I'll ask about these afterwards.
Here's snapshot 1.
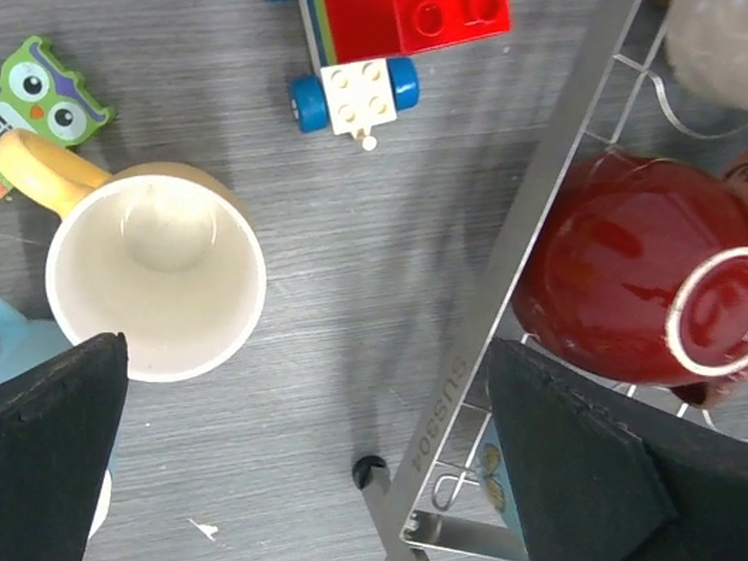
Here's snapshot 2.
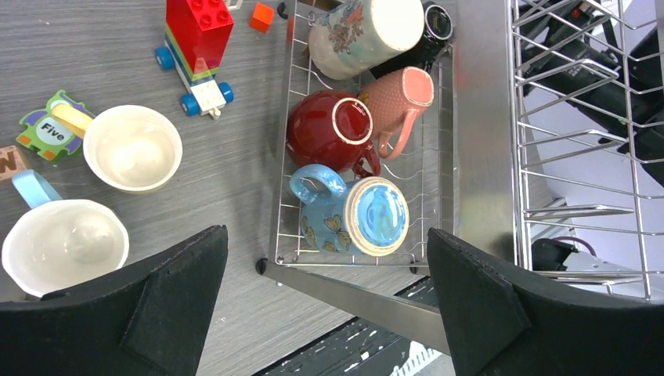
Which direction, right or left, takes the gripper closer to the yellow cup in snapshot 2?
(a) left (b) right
a
